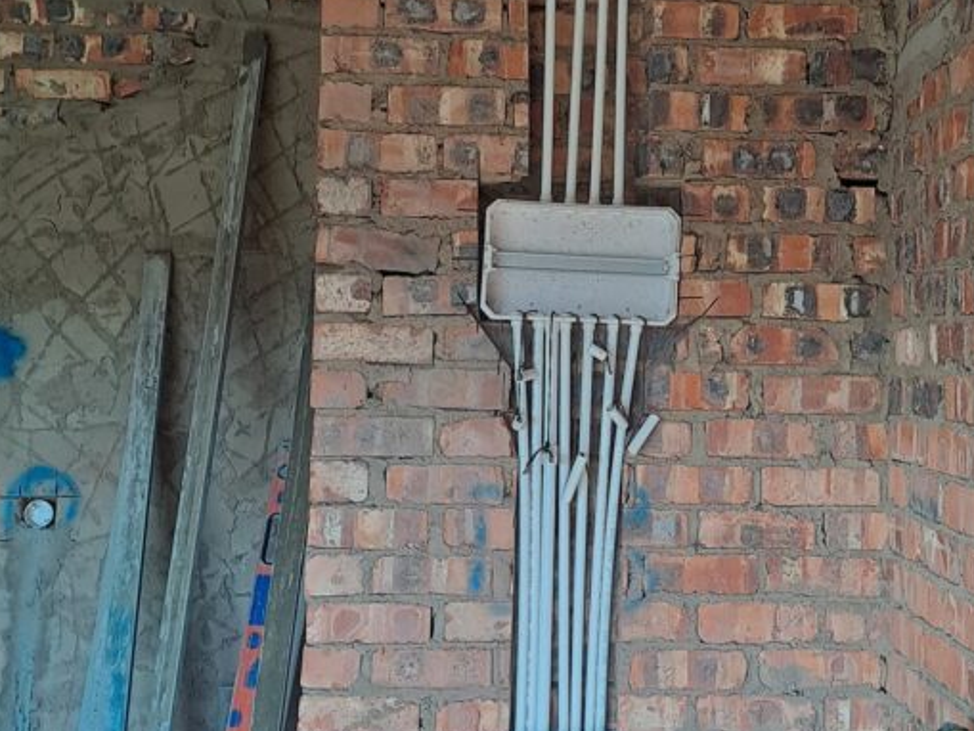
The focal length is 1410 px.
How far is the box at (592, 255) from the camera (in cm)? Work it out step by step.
Edge pixels: (482, 258), (679, 269)
Physical span ≈ 37.6 cm
Span in the image = √((679 - 482)² + (269 - 258)²) = 197 px
Distance from the camera = focal length × physical span / span in the image = 1410 × 37.6 / 197 = 269.1 cm
